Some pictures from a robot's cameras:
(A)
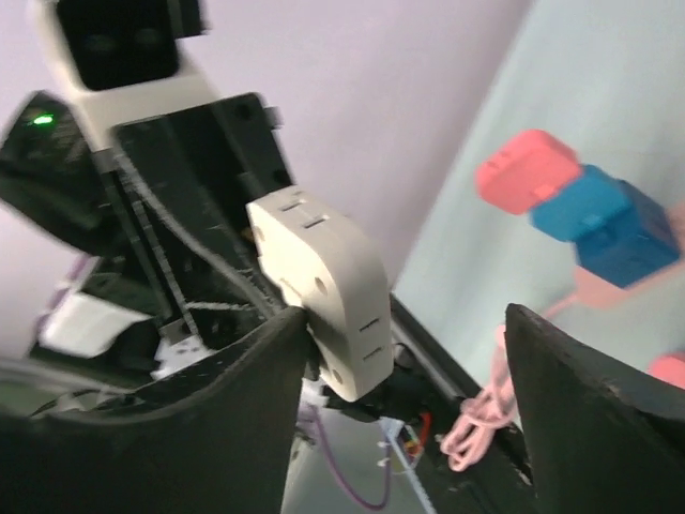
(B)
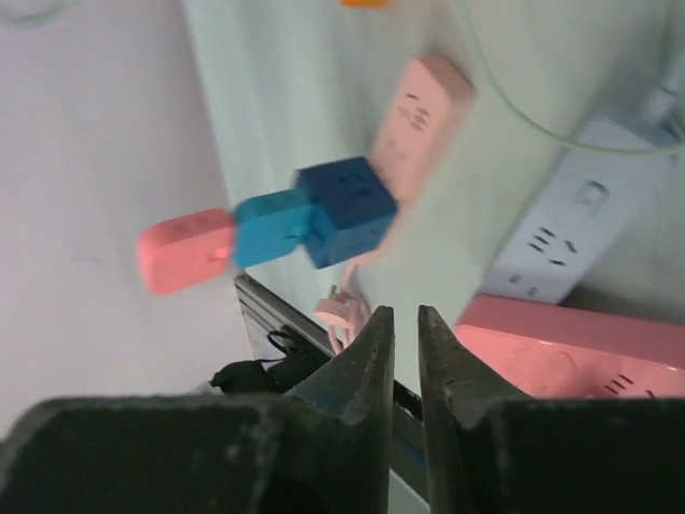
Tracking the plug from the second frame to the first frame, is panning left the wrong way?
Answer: Yes
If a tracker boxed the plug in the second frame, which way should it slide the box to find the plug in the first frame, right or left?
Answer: Right
